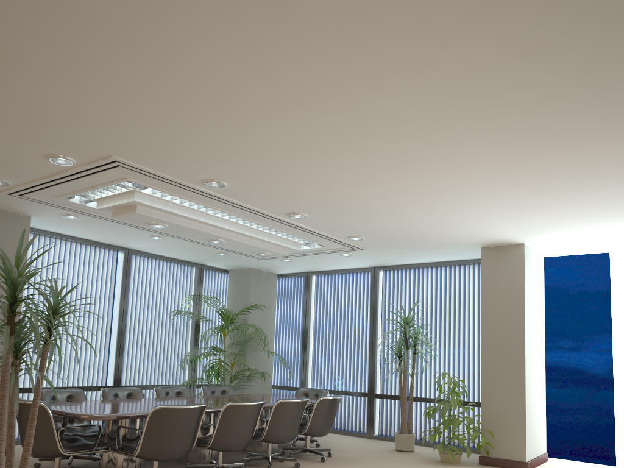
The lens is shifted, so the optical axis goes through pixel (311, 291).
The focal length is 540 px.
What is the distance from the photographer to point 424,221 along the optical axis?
6.47 meters

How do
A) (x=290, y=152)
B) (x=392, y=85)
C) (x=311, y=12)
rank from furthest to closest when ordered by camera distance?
(x=290, y=152) > (x=392, y=85) > (x=311, y=12)

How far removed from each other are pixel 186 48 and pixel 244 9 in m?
0.52

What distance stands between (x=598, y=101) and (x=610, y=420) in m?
31.5

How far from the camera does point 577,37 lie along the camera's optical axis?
108 inches

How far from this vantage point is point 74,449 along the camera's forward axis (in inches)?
202

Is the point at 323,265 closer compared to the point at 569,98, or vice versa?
the point at 569,98

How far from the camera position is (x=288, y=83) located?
3.33m

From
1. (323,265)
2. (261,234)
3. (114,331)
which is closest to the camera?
(261,234)

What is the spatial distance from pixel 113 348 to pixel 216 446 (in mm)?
3842

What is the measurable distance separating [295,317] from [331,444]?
3067 mm

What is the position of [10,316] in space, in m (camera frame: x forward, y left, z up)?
(3.16, 1.77, -0.15)

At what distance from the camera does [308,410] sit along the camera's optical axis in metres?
7.83

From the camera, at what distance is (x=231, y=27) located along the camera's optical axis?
279 cm

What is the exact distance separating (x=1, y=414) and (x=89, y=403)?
10.0ft

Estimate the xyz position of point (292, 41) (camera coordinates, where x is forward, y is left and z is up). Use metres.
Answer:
(2.89, 0.11, 1.34)

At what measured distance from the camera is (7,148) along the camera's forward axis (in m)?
4.65

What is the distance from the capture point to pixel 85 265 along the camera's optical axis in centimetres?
844

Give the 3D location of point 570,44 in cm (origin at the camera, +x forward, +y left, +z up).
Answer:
(281, -135, 129)

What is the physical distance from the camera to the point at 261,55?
3036 millimetres

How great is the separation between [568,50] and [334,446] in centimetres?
674

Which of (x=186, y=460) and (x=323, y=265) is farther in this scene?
(x=323, y=265)

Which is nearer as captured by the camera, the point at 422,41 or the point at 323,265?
the point at 422,41
